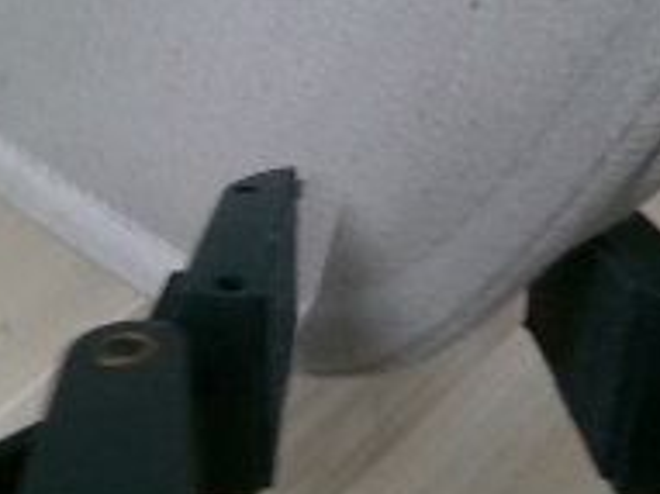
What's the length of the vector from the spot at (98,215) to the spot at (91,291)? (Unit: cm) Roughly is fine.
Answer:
roughly 8 cm
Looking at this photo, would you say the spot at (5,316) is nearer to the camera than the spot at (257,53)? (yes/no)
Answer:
no
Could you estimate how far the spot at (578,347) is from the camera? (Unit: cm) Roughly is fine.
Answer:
9 cm from the camera.
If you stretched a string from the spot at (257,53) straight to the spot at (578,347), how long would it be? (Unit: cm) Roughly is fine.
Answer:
Straight line: 8 cm.
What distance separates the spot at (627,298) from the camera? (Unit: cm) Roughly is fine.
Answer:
Depth: 8 cm.
